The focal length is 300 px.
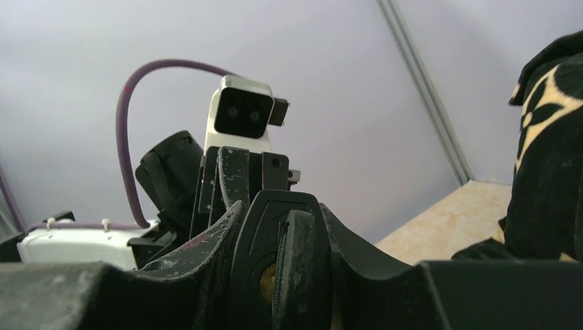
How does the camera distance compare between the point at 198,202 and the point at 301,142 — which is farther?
the point at 301,142

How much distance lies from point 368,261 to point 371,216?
0.766m

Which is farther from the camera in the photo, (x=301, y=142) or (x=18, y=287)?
(x=301, y=142)

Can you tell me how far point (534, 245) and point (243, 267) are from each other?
19.68 inches

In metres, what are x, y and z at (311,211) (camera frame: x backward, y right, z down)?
(-0.108, 0.007, 0.016)

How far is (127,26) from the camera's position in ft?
2.141

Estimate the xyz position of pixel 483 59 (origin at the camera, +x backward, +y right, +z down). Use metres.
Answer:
(-0.633, 0.413, -0.231)

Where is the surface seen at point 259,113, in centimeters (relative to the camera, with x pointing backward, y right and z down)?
(-23.5, -2.5, -4.2)

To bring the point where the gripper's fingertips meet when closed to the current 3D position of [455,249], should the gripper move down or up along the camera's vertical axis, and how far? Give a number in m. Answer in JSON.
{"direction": "down", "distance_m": 0.143}

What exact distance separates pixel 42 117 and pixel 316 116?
61.2cm

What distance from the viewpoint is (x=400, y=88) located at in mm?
810

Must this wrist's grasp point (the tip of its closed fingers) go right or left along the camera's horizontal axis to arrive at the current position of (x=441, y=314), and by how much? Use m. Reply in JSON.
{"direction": "right", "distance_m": 0.022}

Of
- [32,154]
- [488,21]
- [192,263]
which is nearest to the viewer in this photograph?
[192,263]

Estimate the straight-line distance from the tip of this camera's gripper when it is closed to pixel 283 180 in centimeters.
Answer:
6.9

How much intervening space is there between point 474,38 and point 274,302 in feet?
2.452

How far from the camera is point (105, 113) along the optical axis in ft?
2.145

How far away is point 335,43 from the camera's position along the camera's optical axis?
76.3 cm

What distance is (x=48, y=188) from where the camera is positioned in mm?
638

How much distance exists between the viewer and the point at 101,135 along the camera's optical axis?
2.148 ft

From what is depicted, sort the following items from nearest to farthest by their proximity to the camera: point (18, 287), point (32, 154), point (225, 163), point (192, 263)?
1. point (18, 287)
2. point (192, 263)
3. point (225, 163)
4. point (32, 154)

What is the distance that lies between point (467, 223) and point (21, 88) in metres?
0.990

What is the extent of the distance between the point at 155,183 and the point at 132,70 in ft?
1.641

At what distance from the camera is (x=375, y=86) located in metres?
0.794

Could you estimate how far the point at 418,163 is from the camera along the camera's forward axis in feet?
2.734

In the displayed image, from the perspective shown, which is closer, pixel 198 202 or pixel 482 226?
pixel 198 202

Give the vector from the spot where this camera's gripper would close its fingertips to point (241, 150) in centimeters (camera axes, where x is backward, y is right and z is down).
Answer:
(-6.6, -3.2, -3.3)

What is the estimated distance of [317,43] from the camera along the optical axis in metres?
0.753
